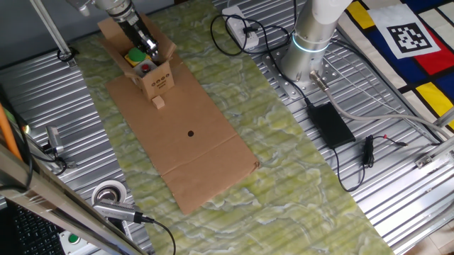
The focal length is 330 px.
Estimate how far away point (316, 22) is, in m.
0.965
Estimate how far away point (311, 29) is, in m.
0.995
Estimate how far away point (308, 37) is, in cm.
102.7
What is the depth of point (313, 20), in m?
0.965
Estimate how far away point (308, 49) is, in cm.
106.9
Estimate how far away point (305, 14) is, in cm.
98.1
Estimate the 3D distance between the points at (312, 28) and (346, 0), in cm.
12.9
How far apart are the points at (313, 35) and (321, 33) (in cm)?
2.6
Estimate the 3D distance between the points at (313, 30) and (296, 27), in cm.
7.8
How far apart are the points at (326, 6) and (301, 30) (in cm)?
13.5
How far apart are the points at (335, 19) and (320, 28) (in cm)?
4.8
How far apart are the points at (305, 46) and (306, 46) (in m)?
0.005
